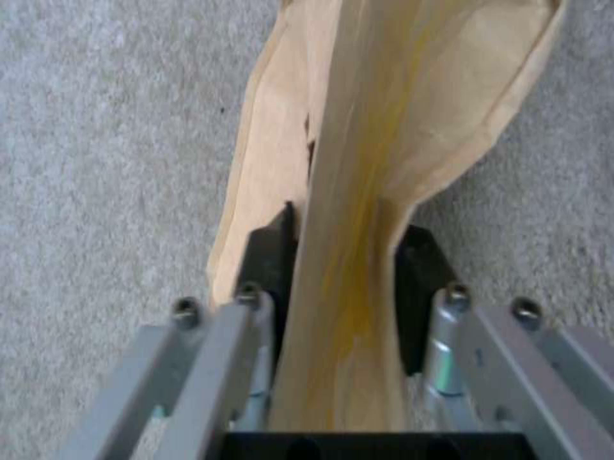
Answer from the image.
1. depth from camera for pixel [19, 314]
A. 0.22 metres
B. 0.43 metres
A
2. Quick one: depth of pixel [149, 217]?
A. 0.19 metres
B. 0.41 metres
A
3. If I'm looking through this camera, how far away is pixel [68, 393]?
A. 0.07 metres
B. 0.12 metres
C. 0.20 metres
C
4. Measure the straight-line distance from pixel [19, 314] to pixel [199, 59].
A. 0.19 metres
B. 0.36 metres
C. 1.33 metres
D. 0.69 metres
A
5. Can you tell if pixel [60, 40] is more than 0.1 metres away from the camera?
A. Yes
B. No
A
